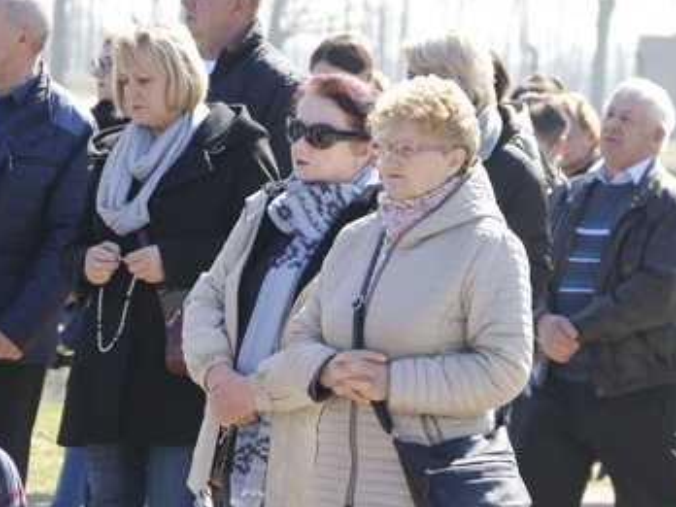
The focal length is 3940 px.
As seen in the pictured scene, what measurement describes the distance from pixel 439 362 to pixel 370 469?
37cm

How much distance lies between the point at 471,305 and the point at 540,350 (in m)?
5.02

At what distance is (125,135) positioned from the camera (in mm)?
12759

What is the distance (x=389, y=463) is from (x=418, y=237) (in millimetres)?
571

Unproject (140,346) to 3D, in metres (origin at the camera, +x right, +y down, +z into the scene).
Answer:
(-0.63, 0.30, 12.50)

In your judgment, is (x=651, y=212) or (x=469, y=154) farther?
(x=651, y=212)

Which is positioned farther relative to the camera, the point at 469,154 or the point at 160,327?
the point at 160,327

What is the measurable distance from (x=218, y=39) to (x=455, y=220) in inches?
204

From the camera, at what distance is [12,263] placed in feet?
44.2

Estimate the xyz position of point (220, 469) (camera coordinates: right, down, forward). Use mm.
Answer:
(-328, 601, 10972)

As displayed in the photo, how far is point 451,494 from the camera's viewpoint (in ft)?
31.2

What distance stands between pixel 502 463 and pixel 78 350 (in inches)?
123

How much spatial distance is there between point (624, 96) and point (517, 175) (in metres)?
1.74

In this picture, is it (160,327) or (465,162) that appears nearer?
(465,162)

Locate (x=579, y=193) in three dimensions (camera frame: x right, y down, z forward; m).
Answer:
(0.92, -0.23, 14.93)

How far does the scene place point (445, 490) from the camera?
374 inches

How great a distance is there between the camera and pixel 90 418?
1238 cm

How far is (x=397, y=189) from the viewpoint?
9.97 meters

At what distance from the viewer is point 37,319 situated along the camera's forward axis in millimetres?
13262

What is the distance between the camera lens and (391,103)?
997 centimetres

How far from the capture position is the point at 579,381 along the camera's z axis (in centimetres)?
1450
